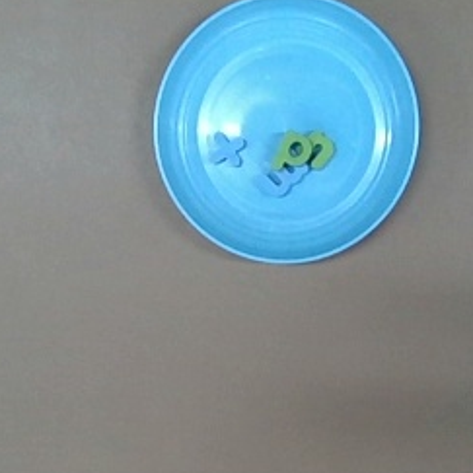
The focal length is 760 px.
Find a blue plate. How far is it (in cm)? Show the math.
Position in the image: (285, 67)
Opposite edges: (154, 127), (419, 127)
Size in pixels = 419 - 154 = 265 px
True size: about 20.0 cm
Depth = focal length * true size / size in pixels = 760 * 20.0 / 265 = 57.4 cm
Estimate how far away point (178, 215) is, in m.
0.603
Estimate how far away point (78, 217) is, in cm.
60.4
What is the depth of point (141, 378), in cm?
62.6
